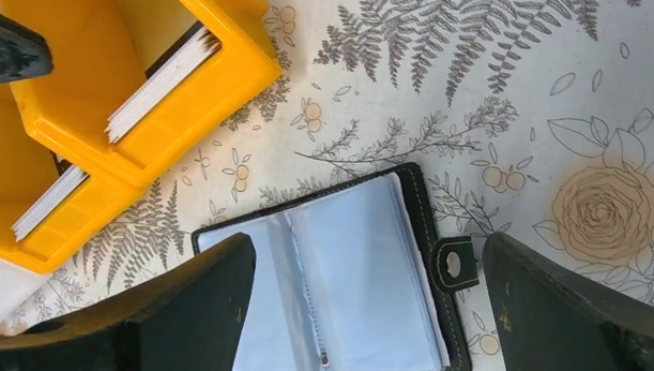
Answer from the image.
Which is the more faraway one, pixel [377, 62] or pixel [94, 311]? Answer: pixel [377, 62]
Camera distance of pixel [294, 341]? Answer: 252 mm
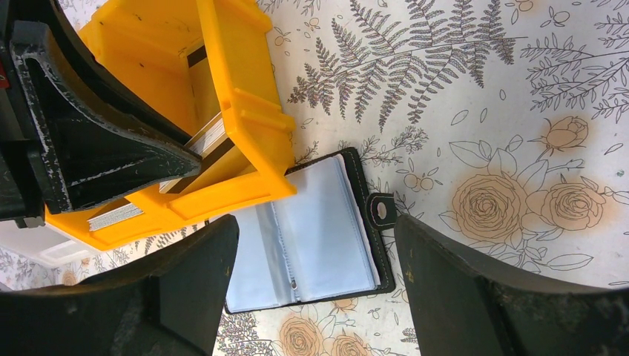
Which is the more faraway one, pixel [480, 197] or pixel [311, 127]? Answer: pixel [311, 127]
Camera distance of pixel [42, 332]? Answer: 49 mm
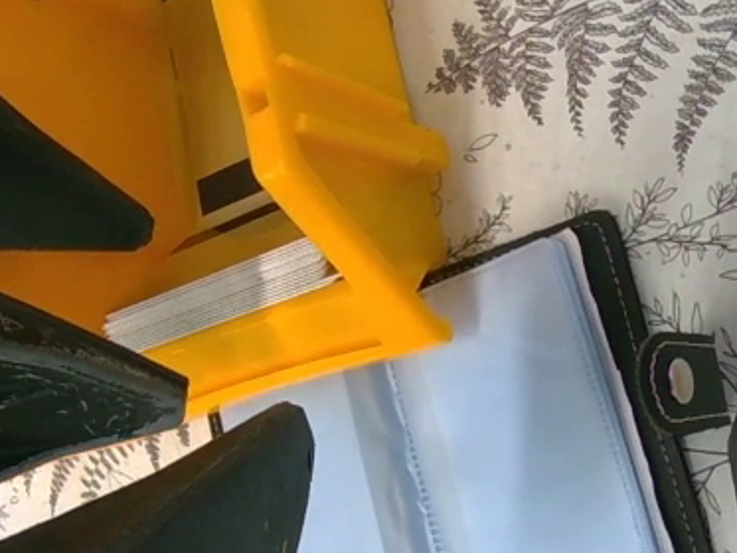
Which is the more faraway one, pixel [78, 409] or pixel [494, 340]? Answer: pixel [494, 340]
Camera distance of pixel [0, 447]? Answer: 197 mm
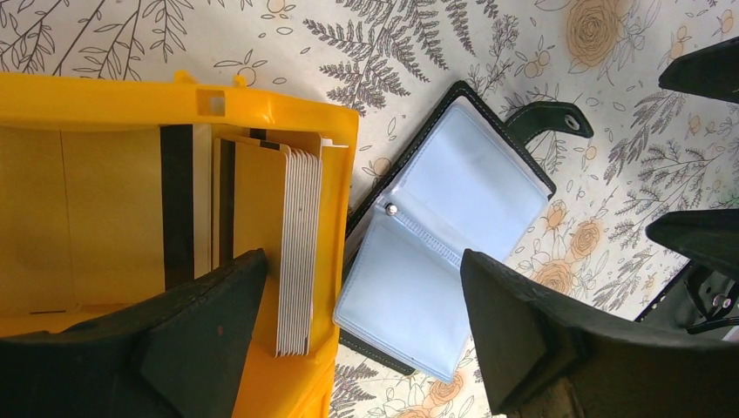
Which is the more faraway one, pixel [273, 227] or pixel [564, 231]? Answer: pixel [564, 231]
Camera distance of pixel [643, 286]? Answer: 312 mm
